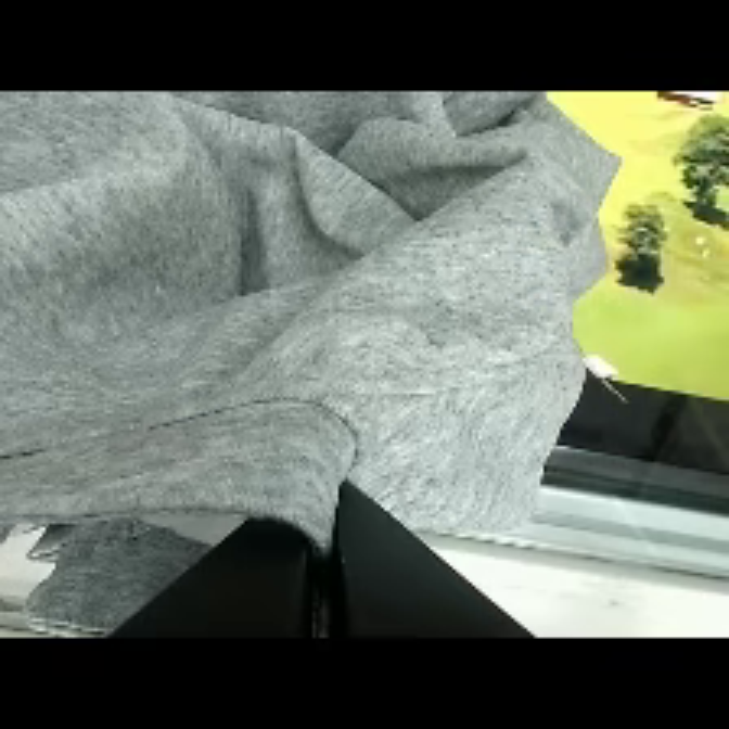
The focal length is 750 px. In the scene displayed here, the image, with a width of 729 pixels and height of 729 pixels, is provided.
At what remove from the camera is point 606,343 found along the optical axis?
1.258 ft

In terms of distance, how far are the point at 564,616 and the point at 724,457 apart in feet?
0.41

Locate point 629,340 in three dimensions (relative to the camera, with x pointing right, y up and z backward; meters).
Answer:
(0.161, 0.033, -0.383)

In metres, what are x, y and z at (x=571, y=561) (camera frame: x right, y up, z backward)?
(0.146, -0.089, -0.426)

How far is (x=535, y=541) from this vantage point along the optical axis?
422 millimetres

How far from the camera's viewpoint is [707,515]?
1.365ft

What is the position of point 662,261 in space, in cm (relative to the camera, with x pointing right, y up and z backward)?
(17.1, 7.1, -37.0)

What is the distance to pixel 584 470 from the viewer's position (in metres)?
0.41

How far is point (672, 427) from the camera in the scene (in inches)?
15.73

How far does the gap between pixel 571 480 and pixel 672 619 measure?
0.11 m

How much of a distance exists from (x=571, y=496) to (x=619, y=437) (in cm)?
4.1

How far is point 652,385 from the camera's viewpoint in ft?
1.29

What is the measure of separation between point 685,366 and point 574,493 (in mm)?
88

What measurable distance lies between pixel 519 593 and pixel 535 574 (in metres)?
0.01

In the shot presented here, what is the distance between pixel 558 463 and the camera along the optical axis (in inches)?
16.02

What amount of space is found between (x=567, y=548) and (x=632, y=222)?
0.18 meters

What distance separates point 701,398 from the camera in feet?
1.29

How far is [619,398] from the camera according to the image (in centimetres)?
39.5
